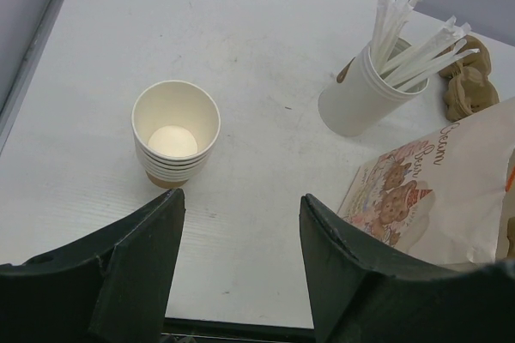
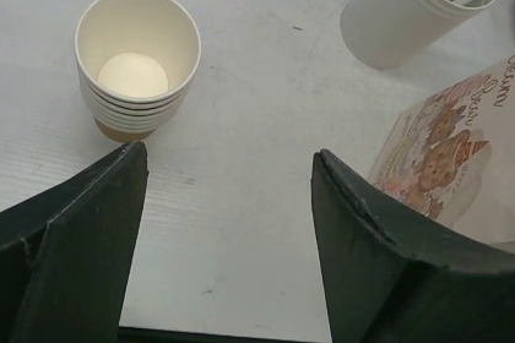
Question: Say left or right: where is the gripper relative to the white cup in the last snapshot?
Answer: left

